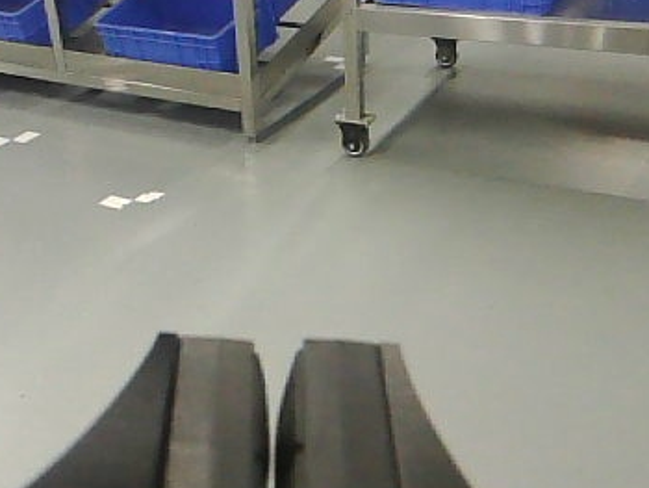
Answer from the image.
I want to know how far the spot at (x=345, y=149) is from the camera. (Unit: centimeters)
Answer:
Around 223.6 cm
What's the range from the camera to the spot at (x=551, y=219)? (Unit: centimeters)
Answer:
Around 193.9 cm
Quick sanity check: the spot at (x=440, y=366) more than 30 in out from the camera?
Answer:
Yes
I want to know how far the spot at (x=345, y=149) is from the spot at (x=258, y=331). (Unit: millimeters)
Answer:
Around 746 mm
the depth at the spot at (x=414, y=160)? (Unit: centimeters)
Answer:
Around 221.0 cm
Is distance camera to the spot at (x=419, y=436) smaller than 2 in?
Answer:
No
